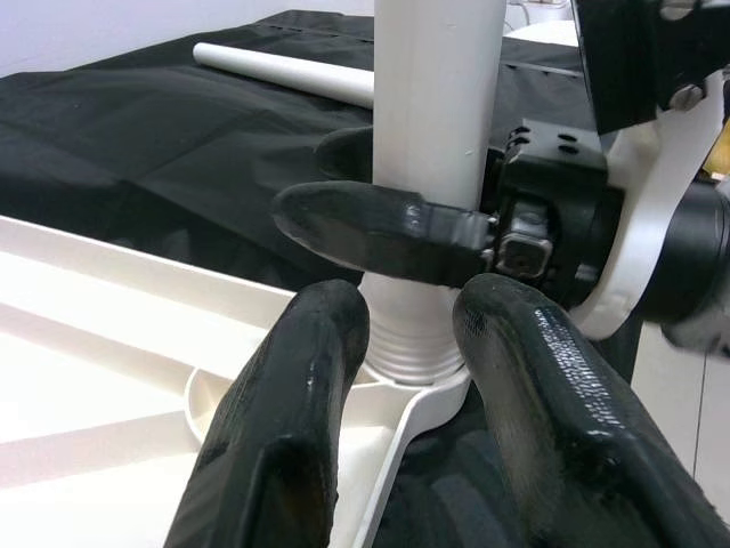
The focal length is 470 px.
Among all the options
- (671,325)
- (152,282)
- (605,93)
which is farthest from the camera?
(152,282)

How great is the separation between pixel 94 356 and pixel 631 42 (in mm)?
237

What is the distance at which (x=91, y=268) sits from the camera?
0.25 m

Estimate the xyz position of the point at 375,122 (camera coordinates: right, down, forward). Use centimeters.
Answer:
(0.1, -4.9, 15.2)

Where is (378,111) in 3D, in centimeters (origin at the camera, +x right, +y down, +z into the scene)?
(0.2, -5.2, 14.9)

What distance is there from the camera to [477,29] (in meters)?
0.13

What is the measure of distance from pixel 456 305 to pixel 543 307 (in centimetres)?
2.9

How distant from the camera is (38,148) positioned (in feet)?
1.16

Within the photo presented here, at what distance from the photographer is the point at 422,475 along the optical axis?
0.622 ft

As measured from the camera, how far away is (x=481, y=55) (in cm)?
13.5

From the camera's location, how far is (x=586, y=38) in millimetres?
109

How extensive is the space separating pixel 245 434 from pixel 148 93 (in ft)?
1.53

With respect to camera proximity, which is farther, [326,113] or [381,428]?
[326,113]

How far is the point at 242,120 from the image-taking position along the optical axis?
40.5cm

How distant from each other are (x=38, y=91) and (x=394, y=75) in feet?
1.47

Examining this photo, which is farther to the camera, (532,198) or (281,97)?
(281,97)

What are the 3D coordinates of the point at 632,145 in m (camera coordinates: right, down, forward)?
(0.072, -0.035, 0.129)

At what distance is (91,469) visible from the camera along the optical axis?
0.581 feet

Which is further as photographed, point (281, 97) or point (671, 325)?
point (281, 97)

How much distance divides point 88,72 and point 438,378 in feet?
1.60

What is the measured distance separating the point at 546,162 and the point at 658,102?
0.112 feet

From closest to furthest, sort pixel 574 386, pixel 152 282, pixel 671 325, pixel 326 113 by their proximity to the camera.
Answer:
pixel 574 386 < pixel 671 325 < pixel 152 282 < pixel 326 113

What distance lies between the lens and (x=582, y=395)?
0.193 feet
